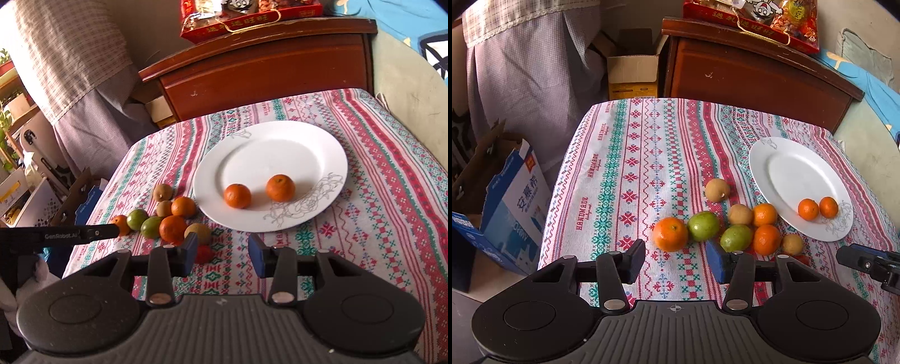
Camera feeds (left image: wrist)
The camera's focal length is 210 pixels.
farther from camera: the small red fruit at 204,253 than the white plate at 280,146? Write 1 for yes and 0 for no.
0
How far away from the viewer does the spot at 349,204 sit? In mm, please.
The range from the camera to the spot at 349,204 is 193mm.
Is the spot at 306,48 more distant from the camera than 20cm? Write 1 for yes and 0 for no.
1
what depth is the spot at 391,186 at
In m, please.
The camera sees the spot at 391,186 at a depth of 0.184m.
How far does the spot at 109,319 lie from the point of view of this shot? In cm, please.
In camera coordinates, the spot at 109,319 has a depth of 4.2cm.
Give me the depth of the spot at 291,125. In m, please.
The spot at 291,125 is at a depth of 0.309m.
